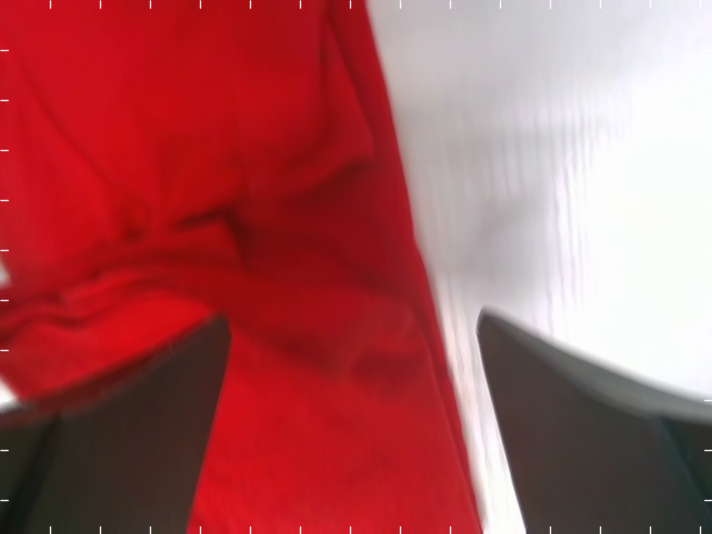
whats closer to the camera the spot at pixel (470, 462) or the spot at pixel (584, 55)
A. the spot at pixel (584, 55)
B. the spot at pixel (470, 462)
A
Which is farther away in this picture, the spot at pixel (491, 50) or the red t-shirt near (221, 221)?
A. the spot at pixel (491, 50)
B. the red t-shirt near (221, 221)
B
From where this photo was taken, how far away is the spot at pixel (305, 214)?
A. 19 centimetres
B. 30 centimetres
A
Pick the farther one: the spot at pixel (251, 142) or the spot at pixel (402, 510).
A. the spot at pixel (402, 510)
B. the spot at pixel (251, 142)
A
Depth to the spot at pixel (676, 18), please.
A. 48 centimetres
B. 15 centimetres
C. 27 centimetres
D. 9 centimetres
B
